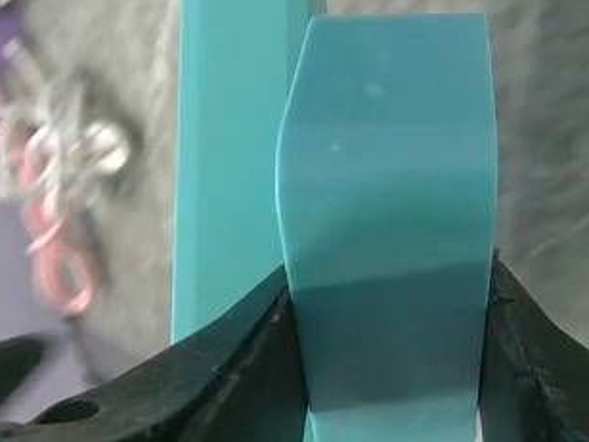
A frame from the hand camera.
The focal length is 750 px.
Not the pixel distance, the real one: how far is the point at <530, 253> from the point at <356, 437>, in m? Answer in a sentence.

Measured point to point, the point at <530, 253> and the point at <356, 437> are 0.159 m apart.

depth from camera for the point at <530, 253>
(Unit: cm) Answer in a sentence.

The point at <530, 253> is at a depth of 28.1 cm.

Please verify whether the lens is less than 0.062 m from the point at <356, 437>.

No

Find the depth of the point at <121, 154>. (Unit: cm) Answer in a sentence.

The point at <121, 154> appears at a camera distance of 52.1 cm.

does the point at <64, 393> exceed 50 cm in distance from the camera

Yes

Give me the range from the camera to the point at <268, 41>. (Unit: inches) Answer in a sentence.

The range from the camera to the point at <268, 41> is 6.6 in.

